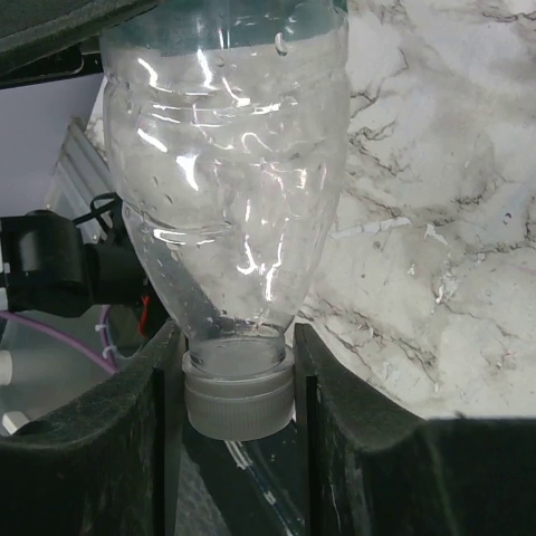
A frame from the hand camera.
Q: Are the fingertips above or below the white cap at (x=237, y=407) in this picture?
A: Above.
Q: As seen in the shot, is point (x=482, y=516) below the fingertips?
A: Yes.
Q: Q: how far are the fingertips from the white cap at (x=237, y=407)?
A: Approximately 30 mm.
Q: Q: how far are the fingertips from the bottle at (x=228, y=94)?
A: Approximately 69 mm.
